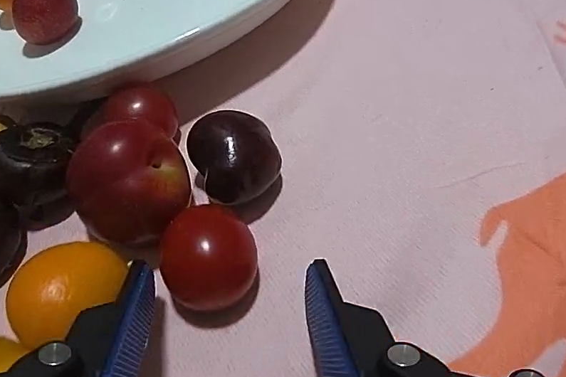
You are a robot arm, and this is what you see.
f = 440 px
**Question:** the red tomato-like fruit at pixel (206, 246), width
Give it in cm. Leave out the unit.
**Answer:** 2.7

**Question:** How far is the red tomato-like fruit at pixel (206, 246) from me, looking through this camera? Give it in cm. Leave out the unit.
**Answer:** 11.6

